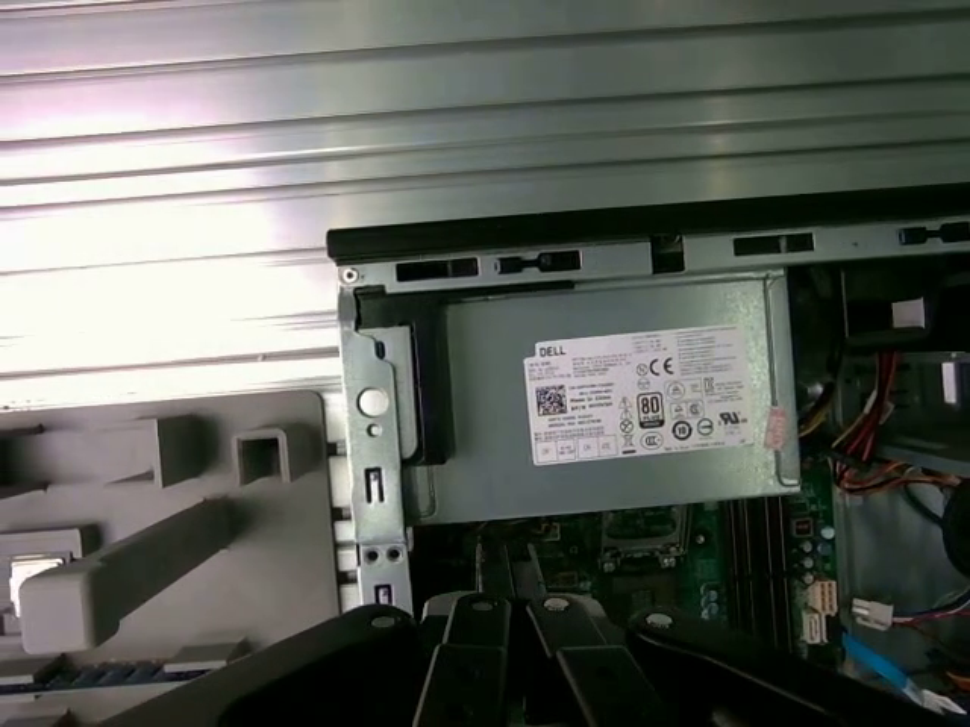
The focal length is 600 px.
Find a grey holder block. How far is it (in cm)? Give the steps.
Position in the image: (281, 453)
Endpoints: (233, 457), (315, 452)
Span in the image = sqrt((315 - 233)^2 + (457 - 452)^2) = 82 px
Actual span ≈ 4.8 cm
Distance = focal length * actual span / span in the image = 600 * 4.8 / 82 = 35.1 cm
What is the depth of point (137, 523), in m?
0.36
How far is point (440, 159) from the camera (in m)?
0.36
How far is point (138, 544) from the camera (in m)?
0.27
